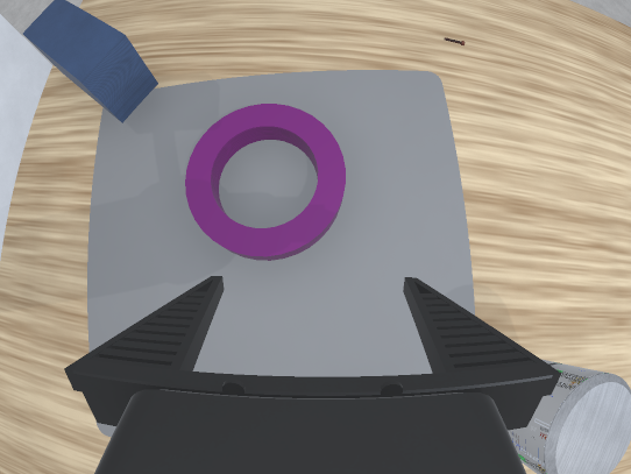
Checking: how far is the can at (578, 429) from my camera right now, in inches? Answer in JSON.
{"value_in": 5.3}
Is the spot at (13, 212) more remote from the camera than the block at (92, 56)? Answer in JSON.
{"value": true}
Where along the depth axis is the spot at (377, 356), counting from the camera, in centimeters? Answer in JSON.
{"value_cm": 26.0}
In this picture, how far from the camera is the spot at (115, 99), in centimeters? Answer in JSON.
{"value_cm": 26.6}
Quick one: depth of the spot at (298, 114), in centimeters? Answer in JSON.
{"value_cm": 26.6}
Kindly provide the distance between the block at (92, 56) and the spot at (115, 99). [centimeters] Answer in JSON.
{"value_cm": 4.7}
